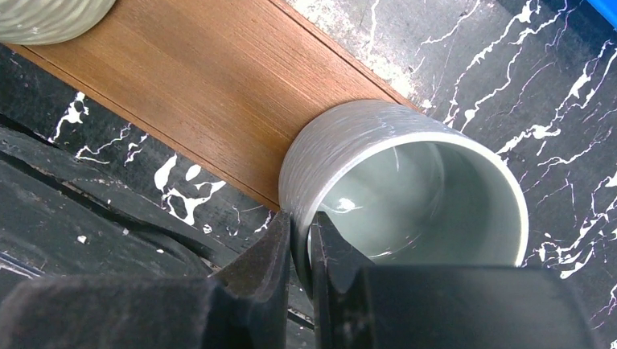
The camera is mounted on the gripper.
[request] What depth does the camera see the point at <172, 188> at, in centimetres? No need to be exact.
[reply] 23cm.
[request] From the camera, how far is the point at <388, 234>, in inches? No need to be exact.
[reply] 9in.
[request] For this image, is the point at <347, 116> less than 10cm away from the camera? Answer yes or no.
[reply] No.
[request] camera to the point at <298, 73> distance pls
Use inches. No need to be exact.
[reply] 8in.
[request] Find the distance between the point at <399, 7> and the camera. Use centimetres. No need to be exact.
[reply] 21cm.
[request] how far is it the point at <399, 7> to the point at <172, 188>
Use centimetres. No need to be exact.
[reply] 19cm.
